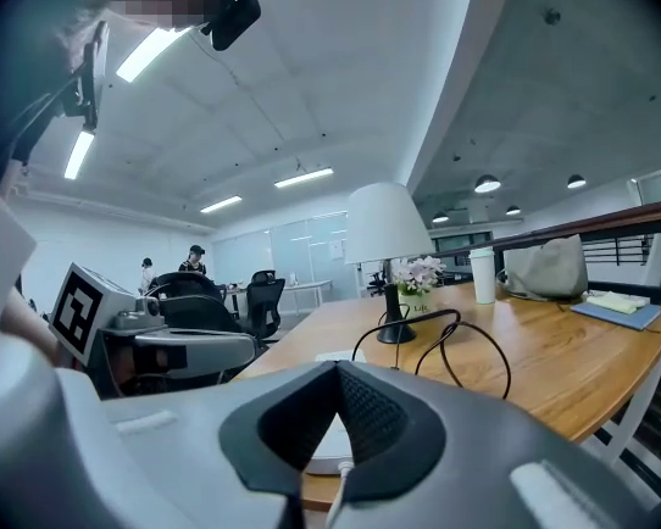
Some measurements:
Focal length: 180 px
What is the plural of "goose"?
Geese
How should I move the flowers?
Gently, keeping them upright
Checking: how far is the point at (x=183, y=189) from my camera right now? In metres, please. Tell me briefly.
4.01m.
Determine whether the point at (x=296, y=113) is positioned at a distance of less than 6m from the camera.
yes
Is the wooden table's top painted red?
No, it's brown wood
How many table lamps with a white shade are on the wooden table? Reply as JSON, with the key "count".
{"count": 1}
